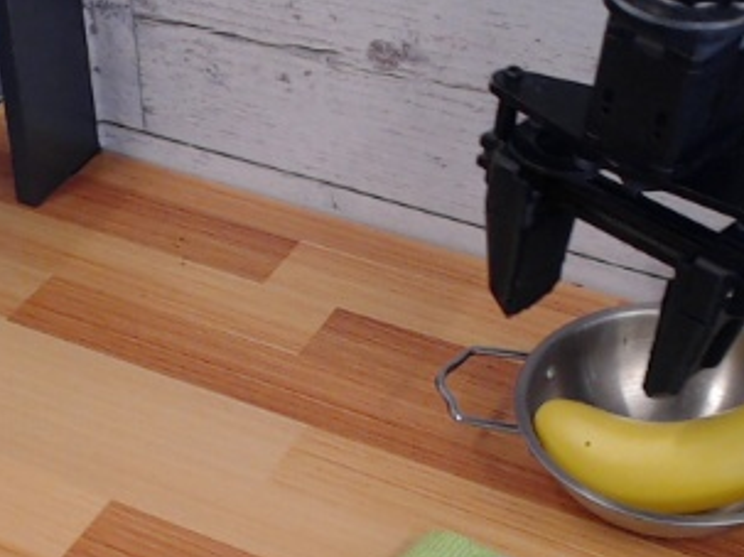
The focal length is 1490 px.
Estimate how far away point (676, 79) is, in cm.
37.1
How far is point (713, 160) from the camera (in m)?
0.40
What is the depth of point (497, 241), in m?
0.44
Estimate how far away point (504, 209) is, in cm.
43.0
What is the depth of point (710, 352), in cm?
43.1
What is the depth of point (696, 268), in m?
0.39
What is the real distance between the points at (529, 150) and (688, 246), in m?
0.05
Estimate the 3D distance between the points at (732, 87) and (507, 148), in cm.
6.5
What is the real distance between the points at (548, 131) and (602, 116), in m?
0.03
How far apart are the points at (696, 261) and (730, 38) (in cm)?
5.8
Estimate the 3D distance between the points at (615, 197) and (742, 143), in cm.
3.6
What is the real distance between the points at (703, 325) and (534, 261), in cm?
6.6
